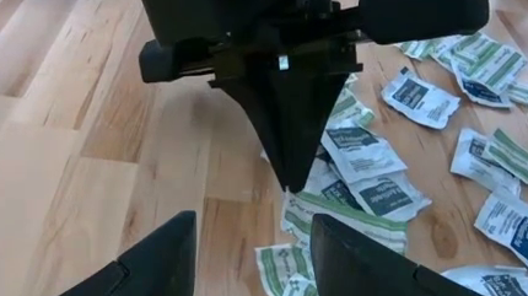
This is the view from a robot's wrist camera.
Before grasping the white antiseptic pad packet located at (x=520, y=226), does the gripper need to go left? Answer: no
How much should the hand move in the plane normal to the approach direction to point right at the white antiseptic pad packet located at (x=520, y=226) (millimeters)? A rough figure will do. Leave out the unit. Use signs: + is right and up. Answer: (186, -70)
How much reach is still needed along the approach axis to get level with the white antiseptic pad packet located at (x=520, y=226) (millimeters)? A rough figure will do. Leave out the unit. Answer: 136
